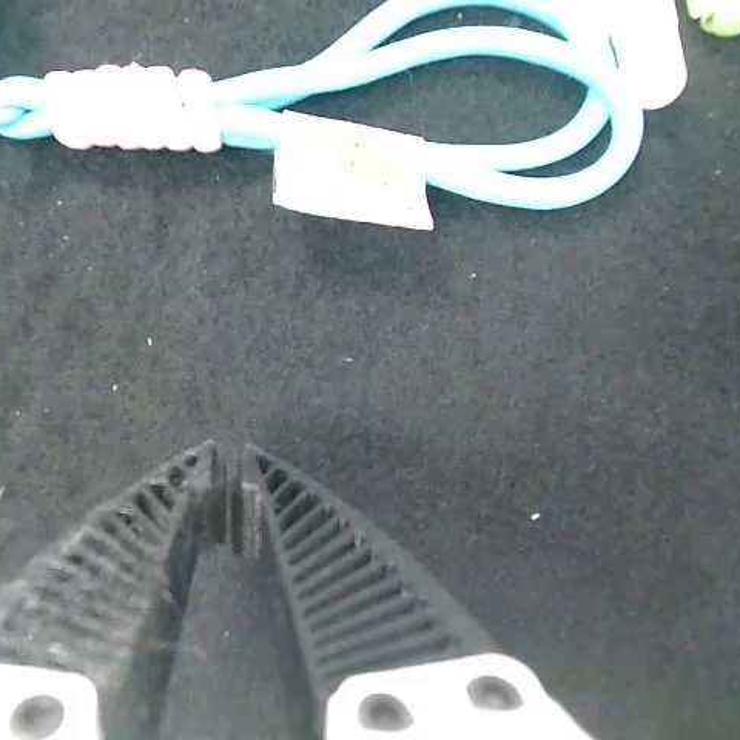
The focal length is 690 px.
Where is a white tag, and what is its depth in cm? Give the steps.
Pixel: (347, 170)
Edges: (275, 157), (425, 186)
Apparent size = sqrt((425 - 275)^2 + (186 - 157)^2) = 153 px
Real size: about 3.4 cm
Distance = focal length * real size / apparent size = 690 * 3.4 / 153 = 15.3 cm
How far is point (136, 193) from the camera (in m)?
0.165
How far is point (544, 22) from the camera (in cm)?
17.3
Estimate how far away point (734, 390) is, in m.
0.159
